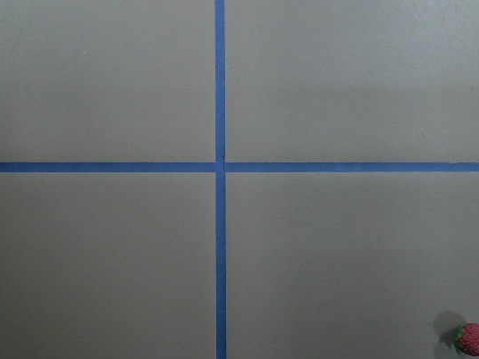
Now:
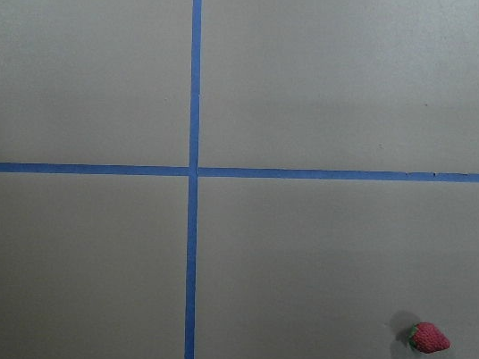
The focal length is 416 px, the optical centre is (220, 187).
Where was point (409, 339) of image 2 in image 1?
[455, 342]
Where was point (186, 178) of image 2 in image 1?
[213, 174]
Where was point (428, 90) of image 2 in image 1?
[474, 72]
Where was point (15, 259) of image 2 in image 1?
[32, 266]
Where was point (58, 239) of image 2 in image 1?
[77, 244]
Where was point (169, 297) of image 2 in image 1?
[198, 303]
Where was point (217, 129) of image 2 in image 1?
[245, 119]
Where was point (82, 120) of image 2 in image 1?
[98, 113]
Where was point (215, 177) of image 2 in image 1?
[244, 172]
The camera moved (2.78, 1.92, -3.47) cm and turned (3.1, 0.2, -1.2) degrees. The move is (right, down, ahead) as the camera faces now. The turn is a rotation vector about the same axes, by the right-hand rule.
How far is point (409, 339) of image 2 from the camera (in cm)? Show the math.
In image 1: (455, 342)
Lens distortion: small
With the camera's turn undone = (455, 342) rotated by (-3.1, -0.2, 1.2) degrees = (455, 373)
Shift in x = 455 - 409 = 46 px
Pixels from centre = 455 - 220 = 235 px
Depth = (focal length · move right - pixels from centre · move ahead) / shift = (416 · 2.78 - 235 · (-3.47)) / 46 = (1156.48 - (-815.45)) / 46 = 1971.93 / 46 = 42.9 cm
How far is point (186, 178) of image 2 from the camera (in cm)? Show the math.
In image 1: (213, 174)
Lens distortion: small
With the camera's turn undone = (213, 174) rotated by (-3.1, -0.2, 1.2) degrees = (212, 196)
Shift in x = 212 - 186 = 26 px
Pixels from centre = 212 - 220 = -8 px
Depth = (focal length · move right - pixels from centre · move ahead) / shift = (416 · 2.78 - (-8) · (-3.47)) / 26 = (1156.48 - 27.76) / 26 = 1128.72 / 26 = 43.4 cm
